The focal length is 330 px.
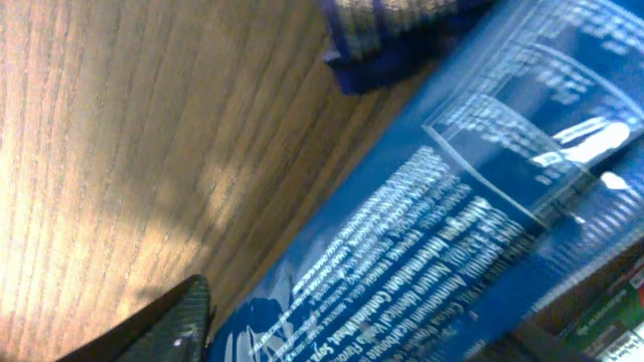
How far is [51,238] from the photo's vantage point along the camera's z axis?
12.5 centimetres

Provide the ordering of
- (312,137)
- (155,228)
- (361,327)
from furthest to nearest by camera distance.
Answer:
(155,228) → (312,137) → (361,327)

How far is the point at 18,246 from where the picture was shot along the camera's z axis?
13.0 cm

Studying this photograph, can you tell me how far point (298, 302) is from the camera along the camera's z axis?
0.226 ft

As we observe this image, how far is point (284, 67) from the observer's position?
84mm

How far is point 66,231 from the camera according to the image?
12.1cm

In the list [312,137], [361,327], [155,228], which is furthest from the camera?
[155,228]

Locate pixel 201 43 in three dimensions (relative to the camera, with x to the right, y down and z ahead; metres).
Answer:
(-0.031, -0.036, 0.086)

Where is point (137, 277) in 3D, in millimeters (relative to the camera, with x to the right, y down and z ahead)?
(-69, 37, 123)

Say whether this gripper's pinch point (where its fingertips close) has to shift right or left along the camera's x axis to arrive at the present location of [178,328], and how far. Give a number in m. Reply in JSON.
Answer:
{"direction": "left", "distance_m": 0.033}

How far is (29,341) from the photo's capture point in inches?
6.00

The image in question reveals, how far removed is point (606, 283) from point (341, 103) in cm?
8.5

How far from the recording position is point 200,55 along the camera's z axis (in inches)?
3.44

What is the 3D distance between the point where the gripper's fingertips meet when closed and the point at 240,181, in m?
0.042

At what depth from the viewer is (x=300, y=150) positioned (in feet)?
0.300

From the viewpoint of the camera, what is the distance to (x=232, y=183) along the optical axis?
10.0 centimetres

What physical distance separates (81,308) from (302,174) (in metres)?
0.118

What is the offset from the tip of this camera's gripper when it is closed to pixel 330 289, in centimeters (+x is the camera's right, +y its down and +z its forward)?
(0.2, -1.3, -2.9)

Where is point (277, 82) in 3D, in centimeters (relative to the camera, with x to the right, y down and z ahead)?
(-1.1, -2.5, 8.6)

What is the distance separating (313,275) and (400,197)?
0.080 feet

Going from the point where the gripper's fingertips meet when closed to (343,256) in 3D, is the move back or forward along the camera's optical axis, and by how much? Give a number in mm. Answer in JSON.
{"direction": "back", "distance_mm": 31}

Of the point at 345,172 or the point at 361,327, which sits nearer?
the point at 361,327

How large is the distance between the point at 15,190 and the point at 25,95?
0.039 m

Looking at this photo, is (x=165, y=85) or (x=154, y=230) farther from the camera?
(x=154, y=230)

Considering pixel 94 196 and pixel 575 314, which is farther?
pixel 94 196

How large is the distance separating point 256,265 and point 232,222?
17 millimetres
